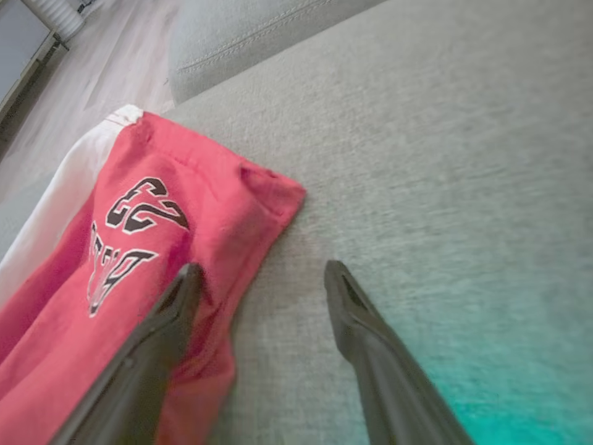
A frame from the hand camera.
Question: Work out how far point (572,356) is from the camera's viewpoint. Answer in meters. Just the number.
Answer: 0.071

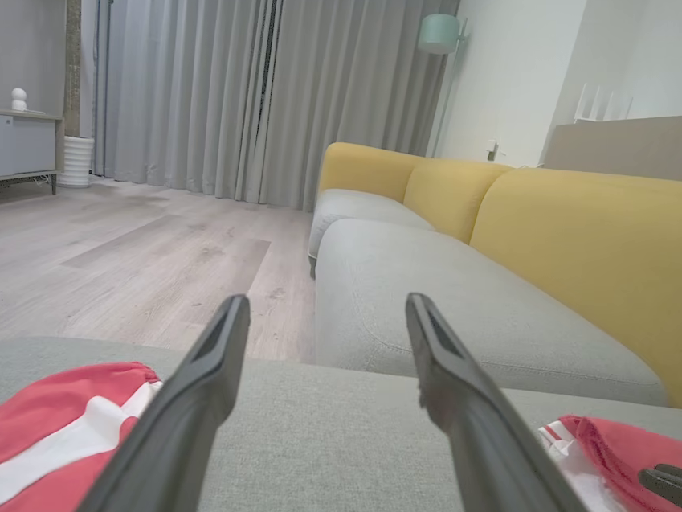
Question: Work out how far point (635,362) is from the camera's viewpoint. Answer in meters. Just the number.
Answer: 0.692

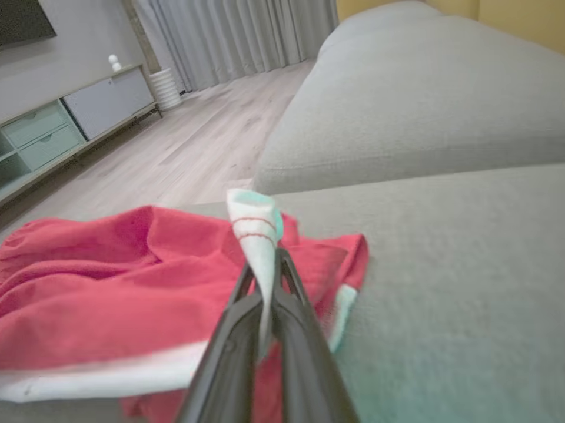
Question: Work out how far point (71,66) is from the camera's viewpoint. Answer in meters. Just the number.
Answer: 2.297

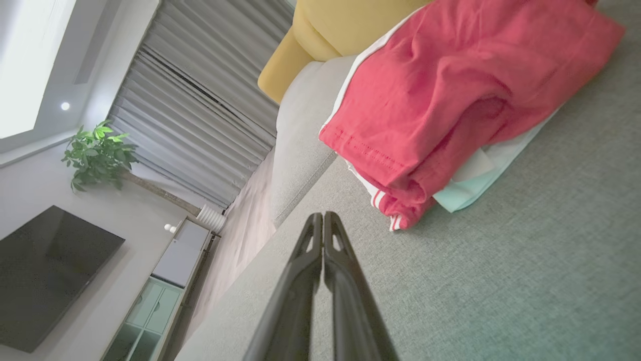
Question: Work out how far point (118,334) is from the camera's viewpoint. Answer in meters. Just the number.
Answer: 1.754

